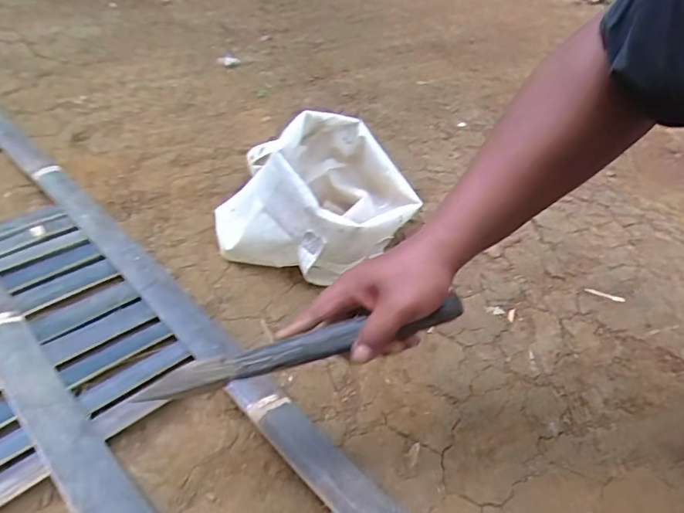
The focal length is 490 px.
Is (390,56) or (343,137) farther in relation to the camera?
(390,56)

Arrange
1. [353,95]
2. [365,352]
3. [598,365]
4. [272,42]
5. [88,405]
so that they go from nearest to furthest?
[365,352], [88,405], [598,365], [353,95], [272,42]

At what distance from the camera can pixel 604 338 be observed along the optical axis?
0.614m

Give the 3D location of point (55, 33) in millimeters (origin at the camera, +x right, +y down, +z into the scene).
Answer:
(-661, -513, 1136)

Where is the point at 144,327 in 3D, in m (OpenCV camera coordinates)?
(-0.225, 0.081, 0.563)

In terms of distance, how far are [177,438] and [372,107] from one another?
767mm

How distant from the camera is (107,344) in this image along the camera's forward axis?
545mm

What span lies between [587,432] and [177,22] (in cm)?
132.3

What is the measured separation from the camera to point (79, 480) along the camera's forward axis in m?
0.417

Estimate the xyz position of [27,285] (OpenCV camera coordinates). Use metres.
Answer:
(-0.376, 0.035, 0.589)

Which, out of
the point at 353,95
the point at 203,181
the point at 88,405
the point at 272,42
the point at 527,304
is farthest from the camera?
the point at 272,42

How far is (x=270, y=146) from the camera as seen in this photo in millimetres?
705

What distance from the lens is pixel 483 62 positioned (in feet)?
4.201

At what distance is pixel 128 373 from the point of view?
51.8 cm

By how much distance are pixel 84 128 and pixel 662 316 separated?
0.963 metres

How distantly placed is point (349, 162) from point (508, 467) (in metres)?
0.452

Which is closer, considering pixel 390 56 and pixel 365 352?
pixel 365 352

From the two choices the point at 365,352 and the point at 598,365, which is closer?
the point at 365,352

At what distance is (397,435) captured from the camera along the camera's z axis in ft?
1.642

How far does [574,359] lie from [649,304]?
0.164 m

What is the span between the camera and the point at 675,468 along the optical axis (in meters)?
0.489

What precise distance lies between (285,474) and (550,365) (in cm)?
32.4

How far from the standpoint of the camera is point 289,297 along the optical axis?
623mm
